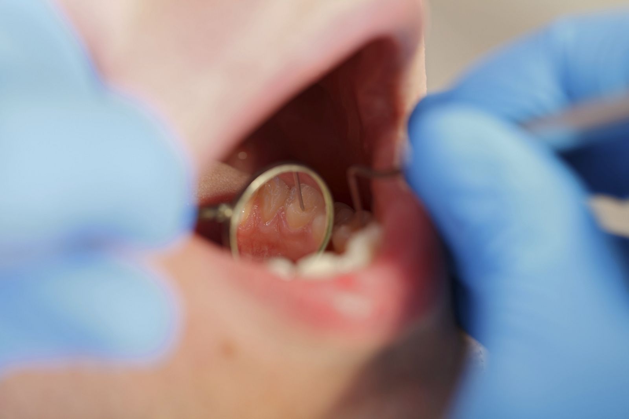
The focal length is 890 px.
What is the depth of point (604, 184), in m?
0.164
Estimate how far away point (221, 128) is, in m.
0.157
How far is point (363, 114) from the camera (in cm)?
18.7
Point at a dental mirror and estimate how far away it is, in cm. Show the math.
Location: (278, 214)
Opposite edges: (201, 218), (333, 201)
Apparent size = sqrt((333 - 201)^2 + (218 - 201)^2) = 133 px
True size ≈ 3.0 cm
Depth = focal length * true size / apparent size = 890 * 3.0 / 133 = 20.1 cm
